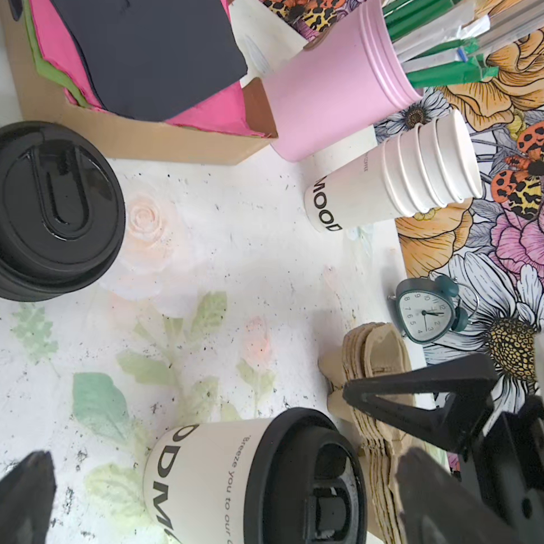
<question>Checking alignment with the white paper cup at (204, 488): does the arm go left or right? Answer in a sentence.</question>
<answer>To grasp the white paper cup at (204, 488), the jaws have to slide left.</answer>
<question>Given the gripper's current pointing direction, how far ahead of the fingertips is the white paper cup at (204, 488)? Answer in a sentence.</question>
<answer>The white paper cup at (204, 488) lies ahead of the gripper tips, along the gripper axis, by 7 centimeters.</answer>
